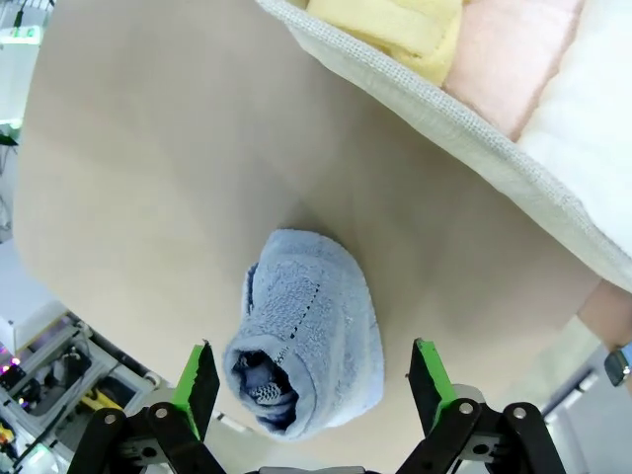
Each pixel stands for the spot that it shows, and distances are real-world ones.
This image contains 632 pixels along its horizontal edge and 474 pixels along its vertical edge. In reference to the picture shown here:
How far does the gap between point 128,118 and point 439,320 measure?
0.322 m

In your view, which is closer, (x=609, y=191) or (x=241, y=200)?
(x=609, y=191)

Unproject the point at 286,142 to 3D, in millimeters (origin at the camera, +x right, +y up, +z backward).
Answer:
(-22, 75, -258)

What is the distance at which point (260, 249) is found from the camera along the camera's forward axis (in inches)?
11.52

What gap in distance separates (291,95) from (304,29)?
144 mm

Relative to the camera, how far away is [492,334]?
0.927 ft

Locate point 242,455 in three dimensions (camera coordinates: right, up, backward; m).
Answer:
(-0.458, -1.297, -1.904)

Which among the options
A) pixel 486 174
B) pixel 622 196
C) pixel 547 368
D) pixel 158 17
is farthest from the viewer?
pixel 547 368

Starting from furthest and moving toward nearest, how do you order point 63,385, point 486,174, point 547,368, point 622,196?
point 63,385, point 547,368, point 486,174, point 622,196

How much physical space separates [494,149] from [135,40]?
293mm

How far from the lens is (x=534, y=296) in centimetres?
26.3

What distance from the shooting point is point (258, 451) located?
1848 mm

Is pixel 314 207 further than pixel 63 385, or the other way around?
pixel 63 385

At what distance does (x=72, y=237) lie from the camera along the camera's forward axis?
333mm

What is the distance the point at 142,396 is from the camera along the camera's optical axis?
5.160ft

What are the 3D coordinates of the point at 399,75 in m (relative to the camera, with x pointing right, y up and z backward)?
(0.026, 0.054, -0.104)

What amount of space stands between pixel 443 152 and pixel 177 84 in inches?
8.41

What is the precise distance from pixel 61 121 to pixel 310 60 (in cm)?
26.2

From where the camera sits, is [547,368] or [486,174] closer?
[486,174]

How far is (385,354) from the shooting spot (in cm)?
30.9

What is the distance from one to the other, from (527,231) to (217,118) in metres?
0.257

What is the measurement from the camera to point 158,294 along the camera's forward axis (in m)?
0.333

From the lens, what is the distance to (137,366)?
168.7 centimetres
